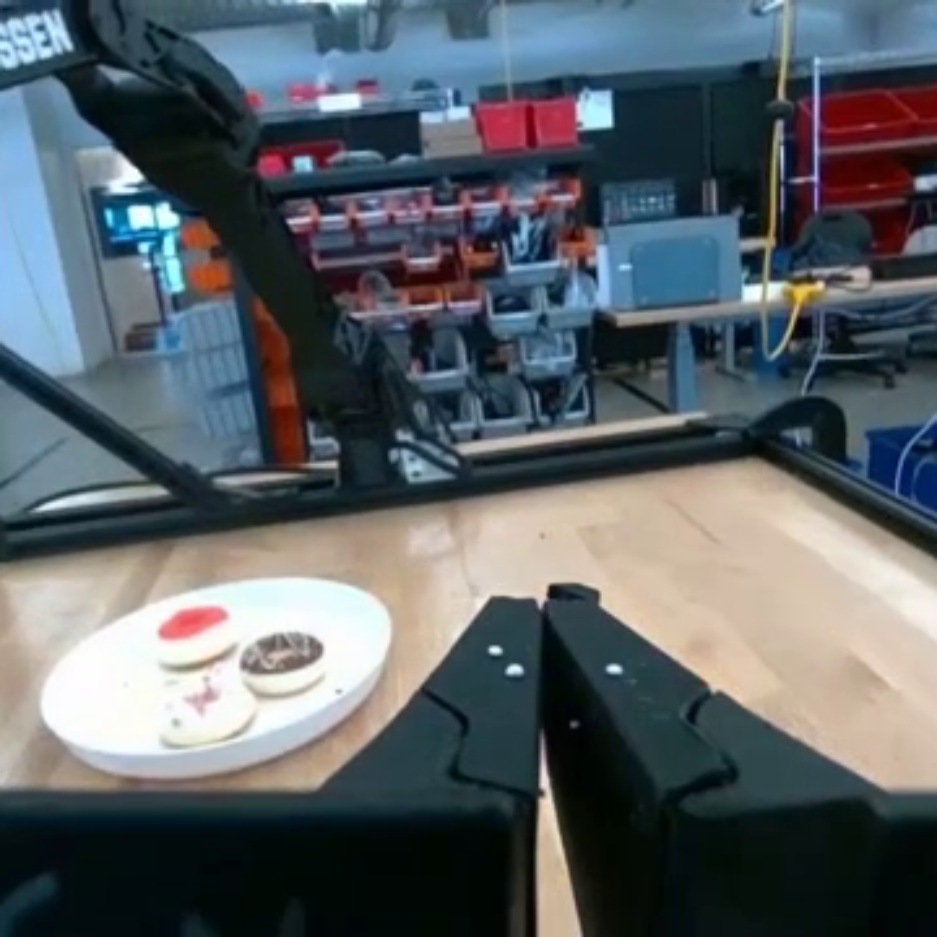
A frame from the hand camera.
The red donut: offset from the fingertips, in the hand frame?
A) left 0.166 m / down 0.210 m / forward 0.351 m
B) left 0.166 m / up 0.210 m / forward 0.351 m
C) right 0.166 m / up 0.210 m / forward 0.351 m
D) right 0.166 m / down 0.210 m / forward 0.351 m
A
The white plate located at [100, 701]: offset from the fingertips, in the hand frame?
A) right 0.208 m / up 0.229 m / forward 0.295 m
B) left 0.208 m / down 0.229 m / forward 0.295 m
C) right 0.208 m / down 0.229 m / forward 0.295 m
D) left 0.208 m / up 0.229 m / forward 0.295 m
B
